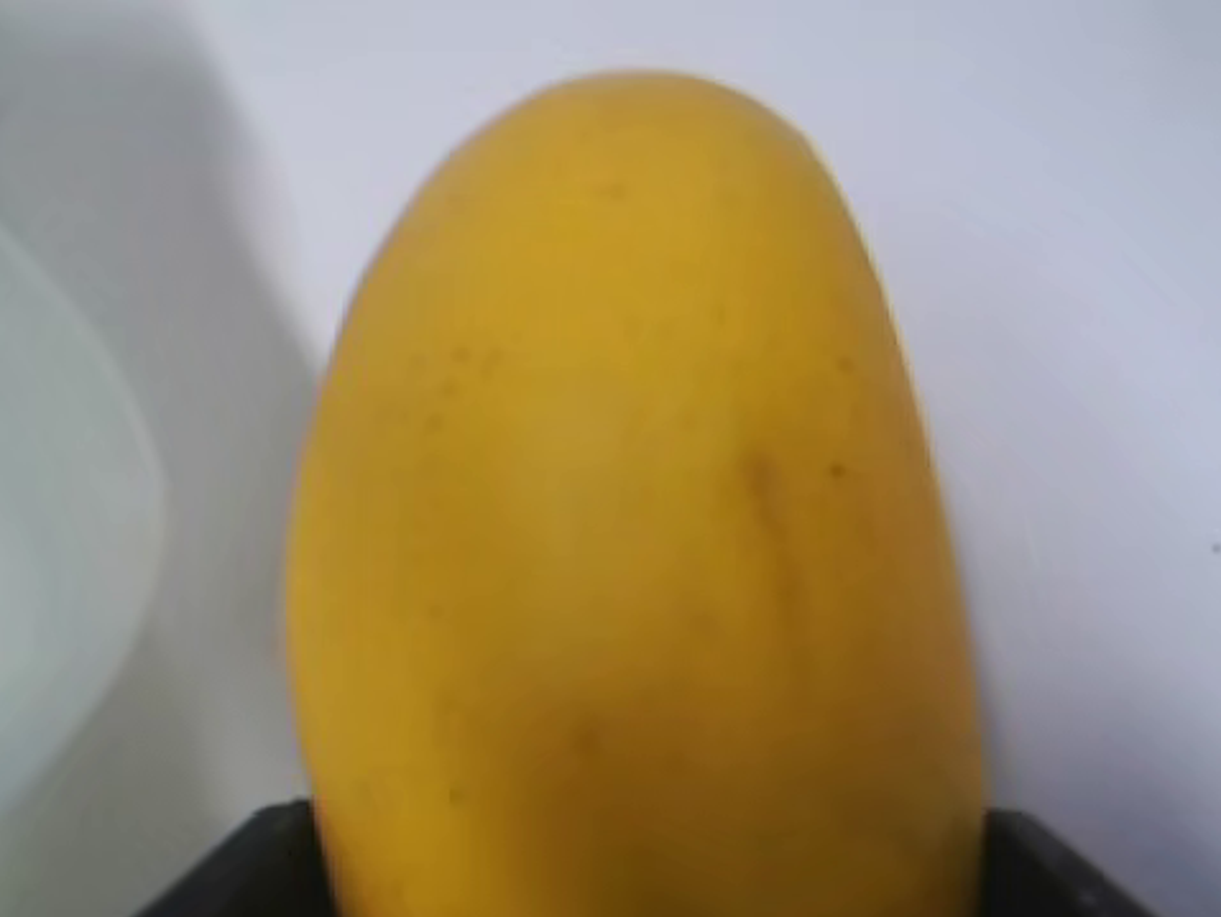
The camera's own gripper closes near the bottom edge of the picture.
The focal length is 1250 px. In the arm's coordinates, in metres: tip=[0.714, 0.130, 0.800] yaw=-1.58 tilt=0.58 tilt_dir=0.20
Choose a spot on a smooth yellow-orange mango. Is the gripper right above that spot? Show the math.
Smooth yellow-orange mango: at (634, 665)
Going straight down, the gripper lands at: (637, 896)
Error right in the image ≈ 0.005 m
Error up in the image ≈ 0.018 m
Image right, in the arm's axes = (cos(yaw), sin(yaw)) = (cos(-1.58), sin(-1.58)) = (-0.009, -1.000)
Image up, in the arm's axes = (-sin(yaw), cos(yaw)) = (1.000, -0.009)
Move = error right · image right + error up · image up = 0.005 · (-0.009, -1.000) + 0.018 · (1.000, -0.009) = (0.018, -0.005) m
Goal = tip + move = (0.714, 0.130) + (0.018, -0.005) = (0.732, 0.125) m
Length of the move = √(0.018² + (-0.005)²) = 0.019 m
Lined up (within 0.02 m)? 0.019 < 0.02, so yes
